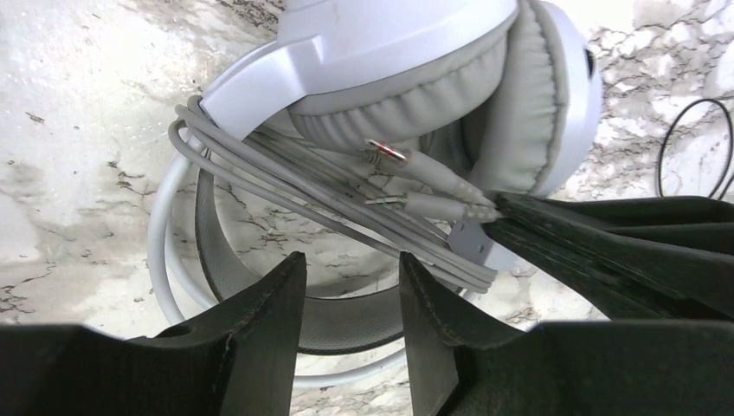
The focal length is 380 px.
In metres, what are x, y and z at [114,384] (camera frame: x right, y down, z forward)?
(-0.027, 0.018, 0.038)

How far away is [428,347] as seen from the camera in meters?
0.073

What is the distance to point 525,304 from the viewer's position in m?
0.304

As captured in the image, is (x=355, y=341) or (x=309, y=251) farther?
(x=309, y=251)

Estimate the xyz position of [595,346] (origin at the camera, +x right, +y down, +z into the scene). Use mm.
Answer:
(20, 12, 33)

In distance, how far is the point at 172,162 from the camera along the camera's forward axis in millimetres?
153

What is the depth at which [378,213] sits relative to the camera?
15.7cm

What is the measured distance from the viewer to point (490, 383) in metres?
0.046

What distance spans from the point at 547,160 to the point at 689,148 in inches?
11.26

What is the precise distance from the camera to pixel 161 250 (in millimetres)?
171

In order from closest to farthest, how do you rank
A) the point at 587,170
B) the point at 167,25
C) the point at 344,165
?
1. the point at 167,25
2. the point at 344,165
3. the point at 587,170

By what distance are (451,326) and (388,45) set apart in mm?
85

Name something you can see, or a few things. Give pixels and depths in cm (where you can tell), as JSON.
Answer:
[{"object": "headband", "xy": [212, 251], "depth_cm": 18.7}, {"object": "cord", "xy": [286, 186]}]

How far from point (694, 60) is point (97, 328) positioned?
1.510 feet

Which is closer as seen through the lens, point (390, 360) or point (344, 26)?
point (344, 26)

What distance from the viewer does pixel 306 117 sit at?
13.4cm

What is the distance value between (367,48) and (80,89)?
0.138 m

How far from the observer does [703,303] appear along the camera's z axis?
0.306ft
